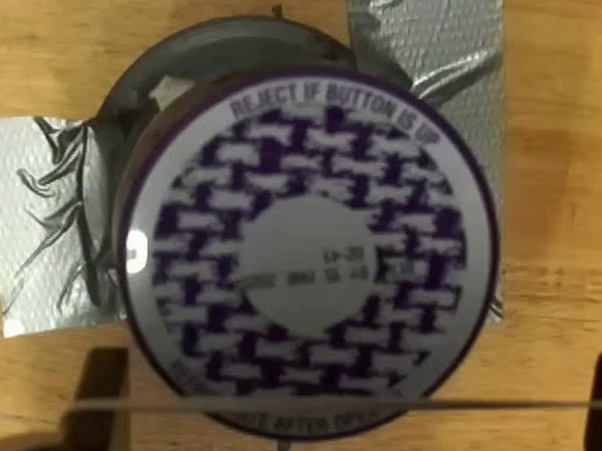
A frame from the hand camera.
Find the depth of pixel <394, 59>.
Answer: 27.3 cm from the camera.
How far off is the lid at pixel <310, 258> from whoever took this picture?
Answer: The depth is 14.0 cm.
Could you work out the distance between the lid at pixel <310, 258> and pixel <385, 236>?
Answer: approx 1.2 cm
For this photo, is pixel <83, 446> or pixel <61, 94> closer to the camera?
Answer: Pretty sure it's pixel <83, 446>.
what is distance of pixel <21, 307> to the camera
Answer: Close to 26.8 cm.
